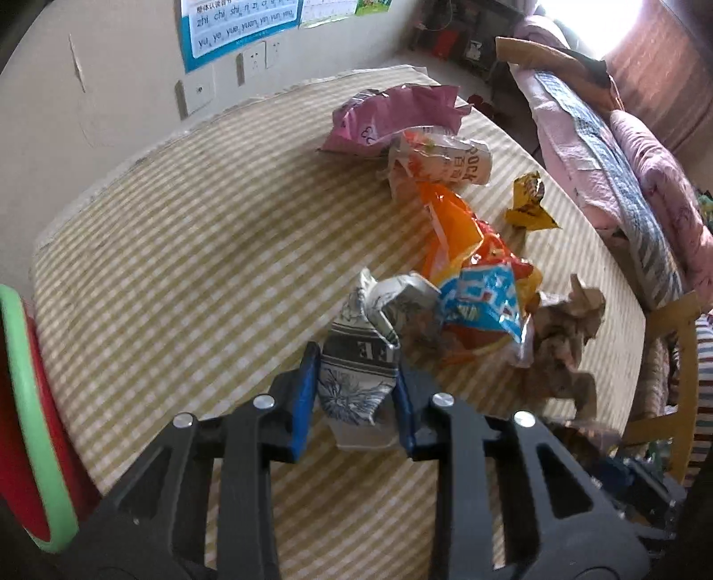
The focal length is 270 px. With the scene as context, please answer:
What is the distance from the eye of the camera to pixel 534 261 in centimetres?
20.4

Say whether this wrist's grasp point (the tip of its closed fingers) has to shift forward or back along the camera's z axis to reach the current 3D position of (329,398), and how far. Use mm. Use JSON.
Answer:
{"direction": "back", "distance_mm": 31}

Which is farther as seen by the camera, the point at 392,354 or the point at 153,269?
the point at 153,269

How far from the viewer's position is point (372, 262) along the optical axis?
168 mm

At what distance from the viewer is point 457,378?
0.490ft

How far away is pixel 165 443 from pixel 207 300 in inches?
3.84

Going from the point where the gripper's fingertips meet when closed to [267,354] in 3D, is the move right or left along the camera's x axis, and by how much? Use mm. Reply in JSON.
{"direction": "left", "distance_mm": 46}

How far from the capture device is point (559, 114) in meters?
0.459

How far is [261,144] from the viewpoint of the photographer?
0.626 feet

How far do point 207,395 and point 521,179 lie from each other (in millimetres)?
292

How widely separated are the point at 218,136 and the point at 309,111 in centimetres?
8.8

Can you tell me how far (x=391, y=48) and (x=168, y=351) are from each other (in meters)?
1.851

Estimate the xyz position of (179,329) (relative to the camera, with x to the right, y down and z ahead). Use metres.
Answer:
(-0.097, 0.026, 0.127)

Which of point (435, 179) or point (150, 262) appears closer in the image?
point (150, 262)

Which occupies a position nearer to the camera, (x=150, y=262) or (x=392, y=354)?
(x=392, y=354)

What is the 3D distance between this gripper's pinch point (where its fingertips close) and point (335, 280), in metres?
0.046

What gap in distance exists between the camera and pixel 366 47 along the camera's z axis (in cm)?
93.2

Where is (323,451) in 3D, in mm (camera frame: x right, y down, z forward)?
(-17, 86, 120)

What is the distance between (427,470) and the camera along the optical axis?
124 mm

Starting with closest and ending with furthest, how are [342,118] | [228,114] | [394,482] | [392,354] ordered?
[392,354], [394,482], [342,118], [228,114]

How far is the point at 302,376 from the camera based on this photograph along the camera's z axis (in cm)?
9.1

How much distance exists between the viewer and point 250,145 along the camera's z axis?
188mm

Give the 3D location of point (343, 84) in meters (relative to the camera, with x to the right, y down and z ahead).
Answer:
(-0.014, -0.221, 0.252)

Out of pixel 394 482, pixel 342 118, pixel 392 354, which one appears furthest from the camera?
pixel 342 118

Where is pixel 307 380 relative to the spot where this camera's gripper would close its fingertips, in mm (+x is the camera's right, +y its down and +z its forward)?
(-17, 0, -39)

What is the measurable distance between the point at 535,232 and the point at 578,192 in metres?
0.248

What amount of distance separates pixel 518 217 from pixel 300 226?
173 millimetres
